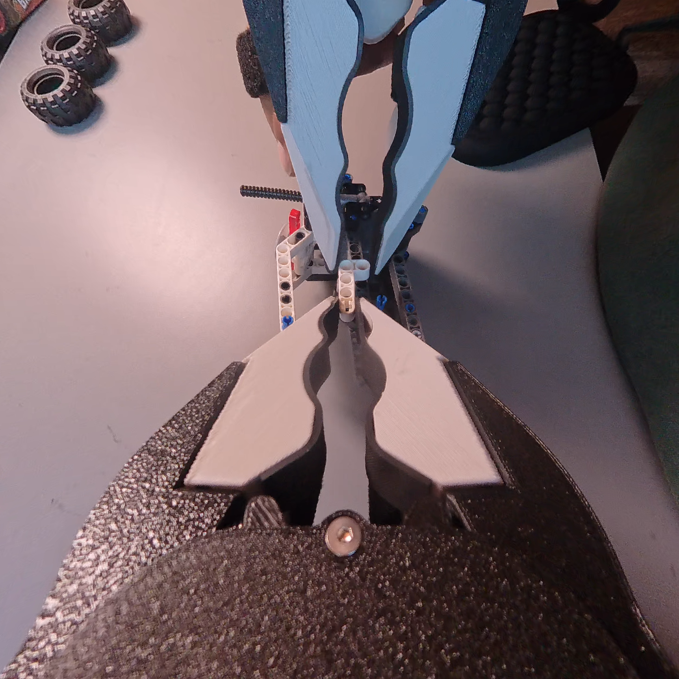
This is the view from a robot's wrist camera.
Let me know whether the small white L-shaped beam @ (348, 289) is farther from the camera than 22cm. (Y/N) N.
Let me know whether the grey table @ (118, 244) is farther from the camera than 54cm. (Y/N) N.
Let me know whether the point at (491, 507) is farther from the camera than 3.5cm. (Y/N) Y.
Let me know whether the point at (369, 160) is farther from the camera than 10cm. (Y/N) Y.
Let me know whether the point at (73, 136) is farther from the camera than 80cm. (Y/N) N.
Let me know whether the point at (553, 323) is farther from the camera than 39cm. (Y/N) N.
